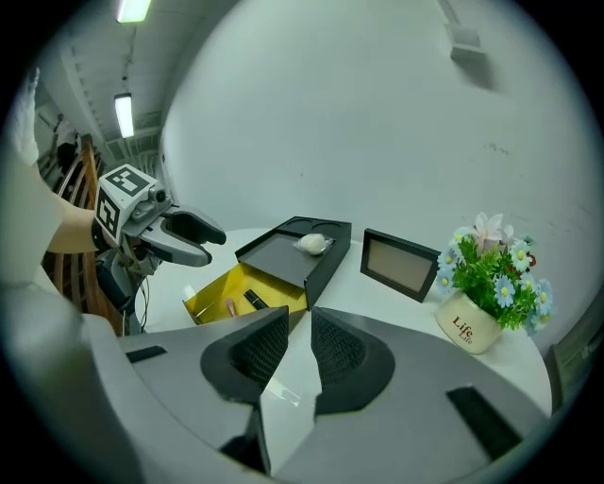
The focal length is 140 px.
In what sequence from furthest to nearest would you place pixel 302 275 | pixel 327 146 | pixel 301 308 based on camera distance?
pixel 327 146 > pixel 302 275 > pixel 301 308

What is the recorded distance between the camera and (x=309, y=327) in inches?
8.82

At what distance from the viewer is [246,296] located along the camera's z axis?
26.8cm

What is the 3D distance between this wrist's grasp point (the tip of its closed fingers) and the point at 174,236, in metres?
0.176

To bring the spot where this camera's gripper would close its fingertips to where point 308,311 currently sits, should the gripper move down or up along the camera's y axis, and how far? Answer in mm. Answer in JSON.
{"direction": "down", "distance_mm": 83}

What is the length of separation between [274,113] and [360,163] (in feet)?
1.248

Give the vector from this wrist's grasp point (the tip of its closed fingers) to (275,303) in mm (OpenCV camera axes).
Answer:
(-47, 76, 163)

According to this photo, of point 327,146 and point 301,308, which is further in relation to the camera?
point 327,146

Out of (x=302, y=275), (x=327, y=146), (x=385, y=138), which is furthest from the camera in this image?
(x=327, y=146)

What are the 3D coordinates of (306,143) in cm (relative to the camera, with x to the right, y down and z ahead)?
(1.5, -32.2, 42.5)

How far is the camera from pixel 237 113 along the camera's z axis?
0.522 m

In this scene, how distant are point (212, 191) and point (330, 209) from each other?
0.967 meters

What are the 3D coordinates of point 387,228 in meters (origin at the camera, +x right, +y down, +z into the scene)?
(0.259, -0.034, 0.394)

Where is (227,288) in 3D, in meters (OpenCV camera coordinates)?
(-0.176, 0.118, 0.309)

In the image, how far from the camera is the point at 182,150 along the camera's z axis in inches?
43.14

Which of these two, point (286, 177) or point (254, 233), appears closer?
point (286, 177)

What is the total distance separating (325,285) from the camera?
296 mm

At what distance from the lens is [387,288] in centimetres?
27.1

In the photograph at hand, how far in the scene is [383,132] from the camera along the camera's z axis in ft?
0.950

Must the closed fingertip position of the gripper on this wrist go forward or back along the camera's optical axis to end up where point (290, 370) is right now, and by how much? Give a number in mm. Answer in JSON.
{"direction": "forward", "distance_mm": 57}

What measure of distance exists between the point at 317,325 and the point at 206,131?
1.207m

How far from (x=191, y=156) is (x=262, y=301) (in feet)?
4.884

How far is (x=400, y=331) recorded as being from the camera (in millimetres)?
62

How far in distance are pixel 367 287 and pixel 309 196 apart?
14.43 inches

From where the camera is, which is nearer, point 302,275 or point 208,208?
point 302,275

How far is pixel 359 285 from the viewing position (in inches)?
11.53

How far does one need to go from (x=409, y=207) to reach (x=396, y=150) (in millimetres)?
154
